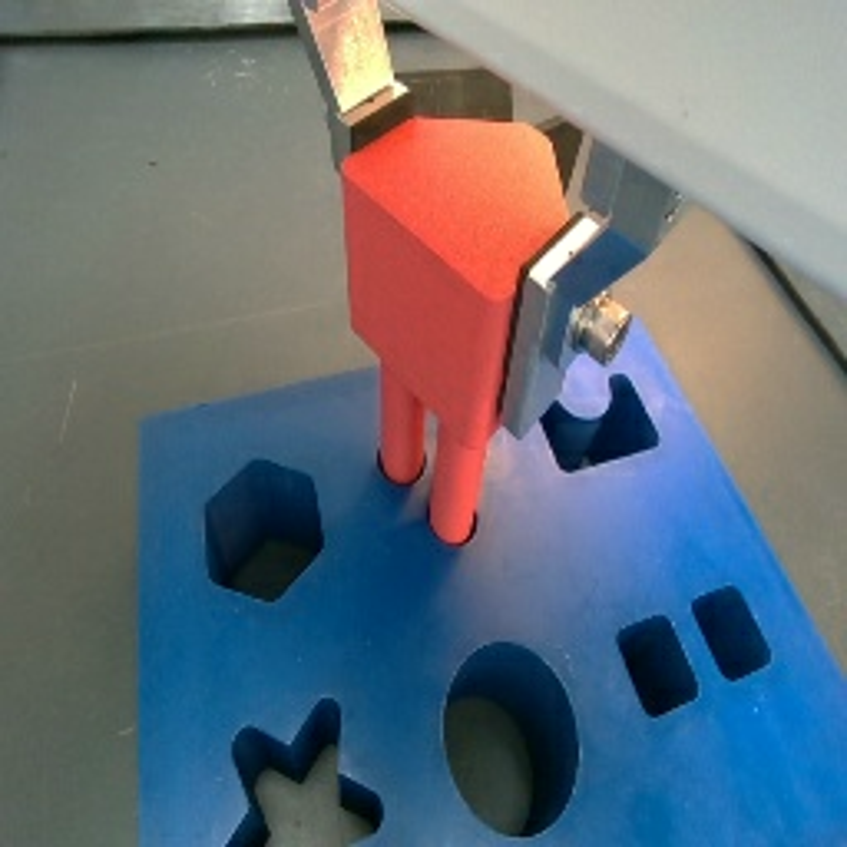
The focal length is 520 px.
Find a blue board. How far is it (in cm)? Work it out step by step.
Position in the image: (663, 676)
Opposite edges: (140, 587), (789, 587)
Size in the image = 789 - 140 = 649 px
Physical size ≈ 23.4 cm
Depth = focal length * physical size / size in the image = 520 * 23.4 / 649 = 18.7 cm
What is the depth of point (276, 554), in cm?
22.7
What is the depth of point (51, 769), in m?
0.19
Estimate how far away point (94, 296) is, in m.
0.29
